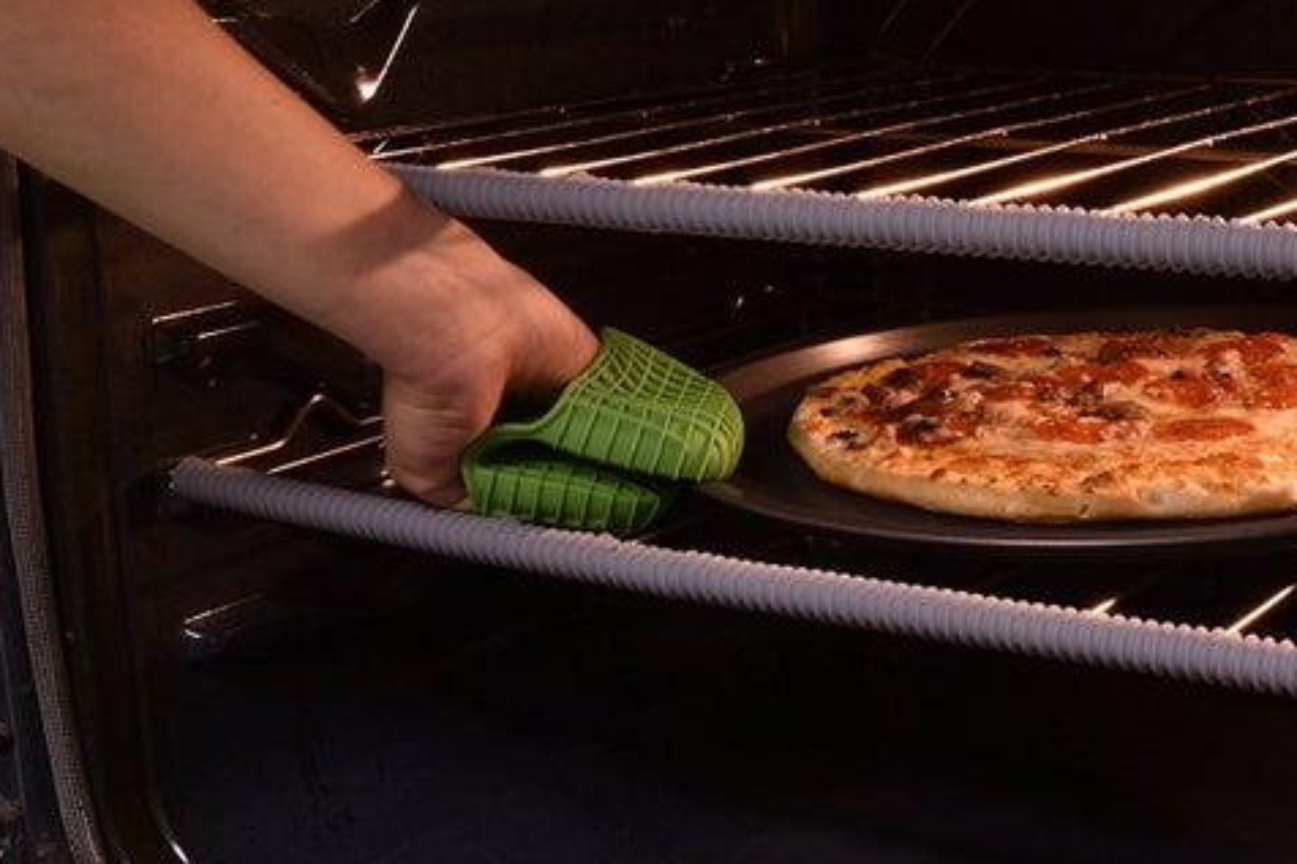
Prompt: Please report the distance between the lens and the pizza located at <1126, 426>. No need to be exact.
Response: 1.3 m or so.

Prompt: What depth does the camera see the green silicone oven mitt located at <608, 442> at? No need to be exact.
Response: Roughly 1.2 m.

